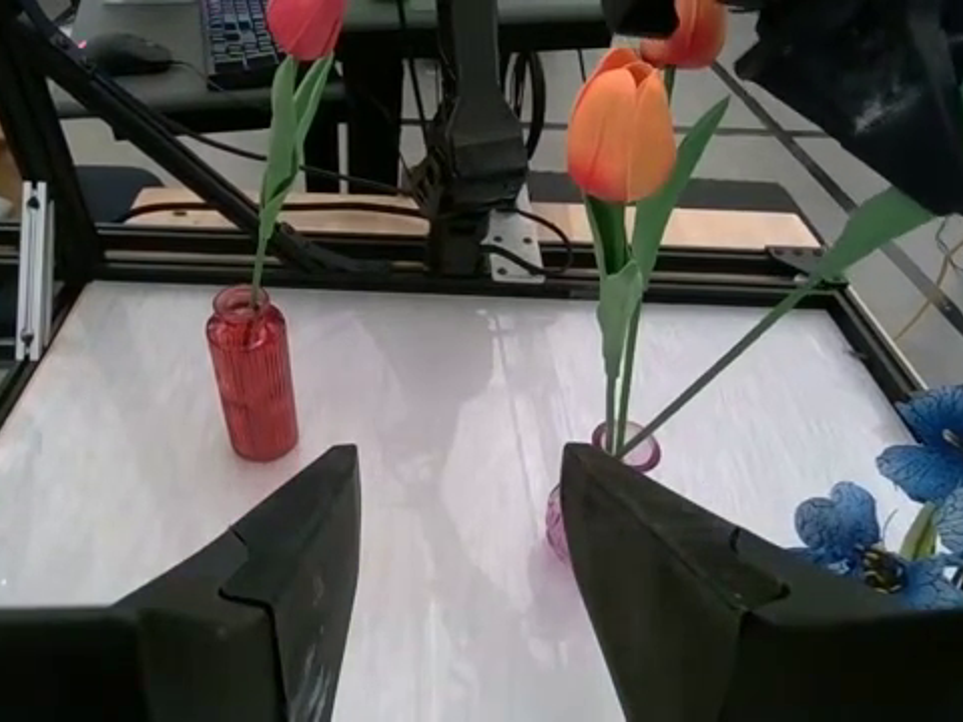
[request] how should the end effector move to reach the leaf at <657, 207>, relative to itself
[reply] right by 7.7 cm, up by 2.8 cm, forward by 12.9 cm
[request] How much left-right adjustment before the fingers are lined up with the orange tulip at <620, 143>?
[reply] right by 5.6 cm
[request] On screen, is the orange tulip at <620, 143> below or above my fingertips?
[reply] above
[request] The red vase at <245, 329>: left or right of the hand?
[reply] left
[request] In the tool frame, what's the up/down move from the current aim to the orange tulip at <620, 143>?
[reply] up by 5.0 cm
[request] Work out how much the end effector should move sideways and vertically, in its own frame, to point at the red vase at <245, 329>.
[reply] left by 10.9 cm, down by 6.9 cm
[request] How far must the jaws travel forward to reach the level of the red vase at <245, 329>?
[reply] 29.8 cm
